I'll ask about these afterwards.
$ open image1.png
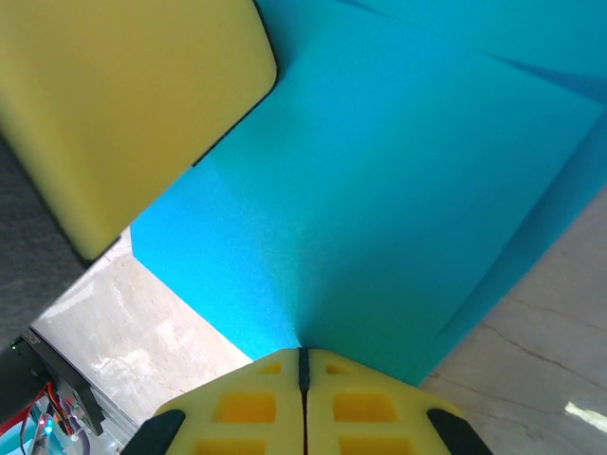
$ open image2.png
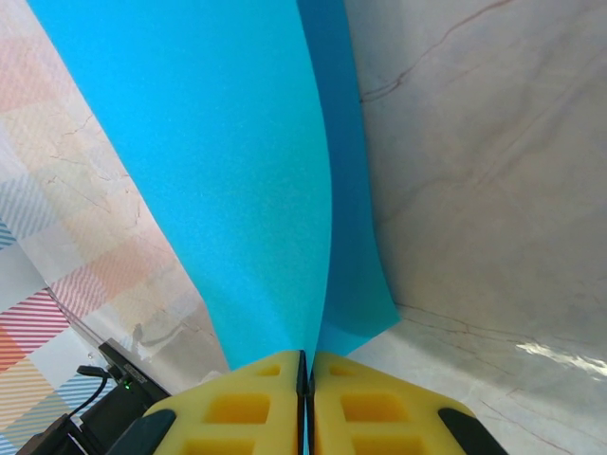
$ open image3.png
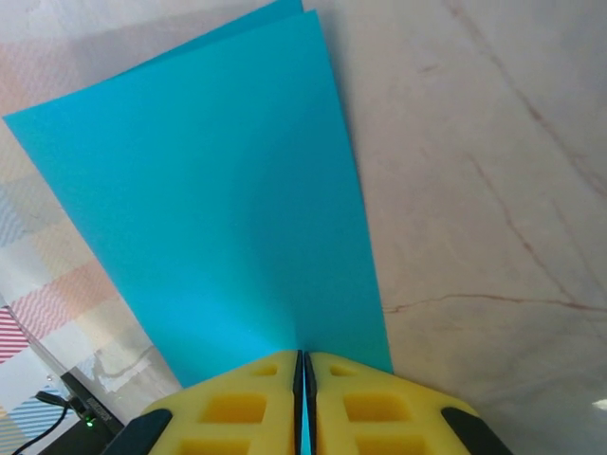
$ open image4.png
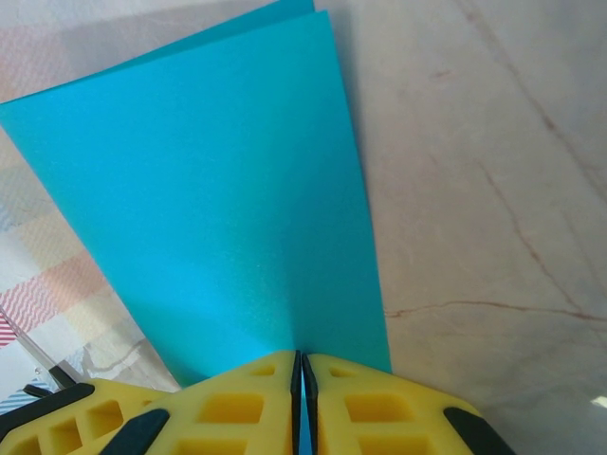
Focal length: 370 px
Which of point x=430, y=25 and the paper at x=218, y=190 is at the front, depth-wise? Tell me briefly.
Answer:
I'd say point x=430, y=25.
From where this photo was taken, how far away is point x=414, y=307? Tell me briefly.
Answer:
Depth: 0.06 metres.
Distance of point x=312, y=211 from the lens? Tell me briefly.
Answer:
Point x=312, y=211 sits about 0.07 metres away.
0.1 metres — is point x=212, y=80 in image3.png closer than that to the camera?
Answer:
yes
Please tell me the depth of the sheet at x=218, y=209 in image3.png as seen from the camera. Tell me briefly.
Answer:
Roughly 0.08 metres.
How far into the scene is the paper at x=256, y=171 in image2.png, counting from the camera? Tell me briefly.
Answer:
Around 0.09 metres.
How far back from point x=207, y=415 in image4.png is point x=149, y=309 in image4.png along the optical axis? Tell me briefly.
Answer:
About 0.06 metres further away.
